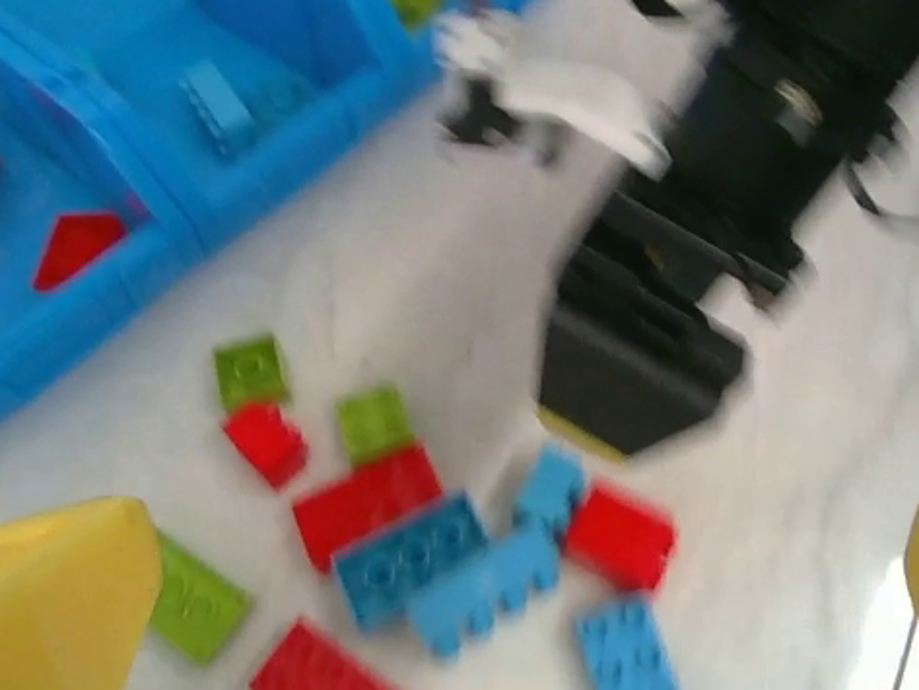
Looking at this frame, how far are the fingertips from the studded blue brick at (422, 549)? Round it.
roughly 25 cm
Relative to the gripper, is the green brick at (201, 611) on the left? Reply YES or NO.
YES
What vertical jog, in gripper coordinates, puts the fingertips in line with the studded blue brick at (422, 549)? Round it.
down by 18 cm
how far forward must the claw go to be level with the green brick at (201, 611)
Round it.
roughly 15 cm
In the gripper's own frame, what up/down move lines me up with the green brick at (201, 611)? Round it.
down by 20 cm
